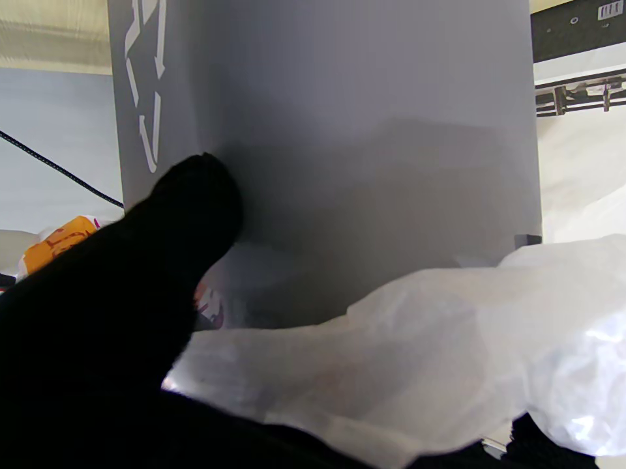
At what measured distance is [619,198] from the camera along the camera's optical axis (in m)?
0.399

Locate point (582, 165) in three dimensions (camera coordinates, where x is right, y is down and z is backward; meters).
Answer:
(0.328, -0.084, -0.426)

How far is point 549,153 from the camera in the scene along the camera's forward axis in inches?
17.87

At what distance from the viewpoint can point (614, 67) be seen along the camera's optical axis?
40.1 centimetres

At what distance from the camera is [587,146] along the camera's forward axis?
1.386 feet

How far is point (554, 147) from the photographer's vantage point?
1.472 ft

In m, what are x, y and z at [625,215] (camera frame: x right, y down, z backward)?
(0.354, -0.021, -0.394)

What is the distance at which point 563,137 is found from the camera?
1.447 feet

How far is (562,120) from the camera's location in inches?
17.42

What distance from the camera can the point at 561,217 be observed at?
0.443 m

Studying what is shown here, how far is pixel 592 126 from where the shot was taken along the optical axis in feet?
1.371
